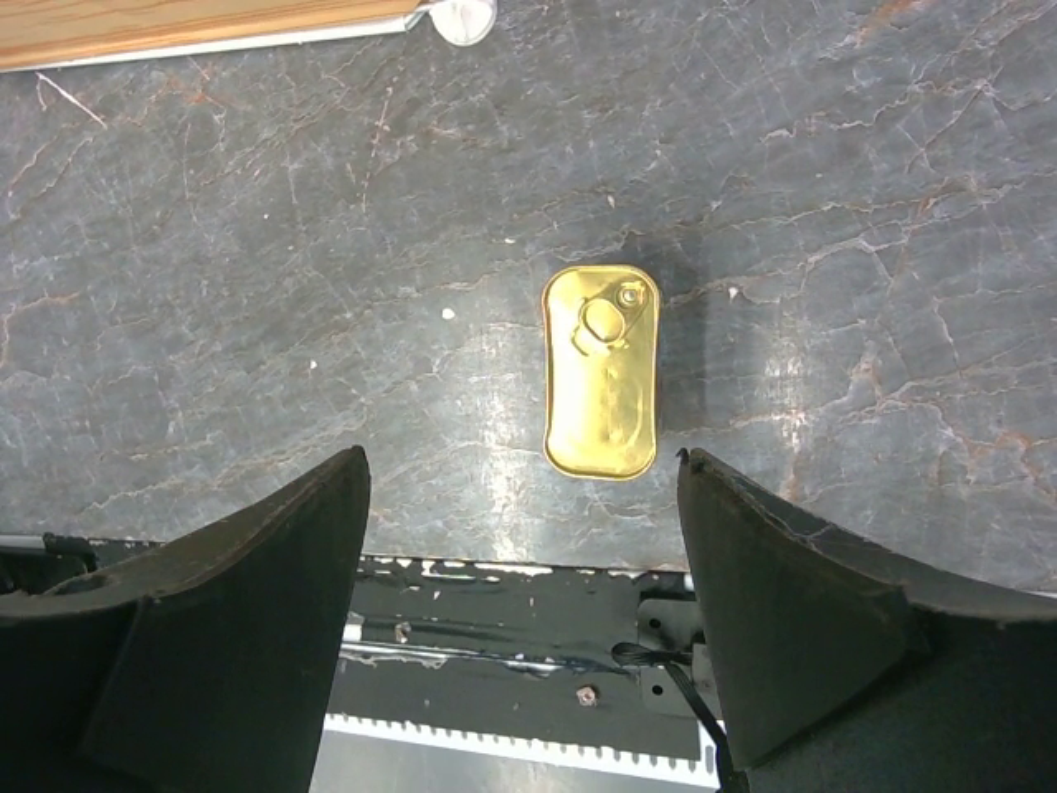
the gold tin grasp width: 0.051 meters.
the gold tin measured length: 0.100 meters.
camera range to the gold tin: 0.302 meters.
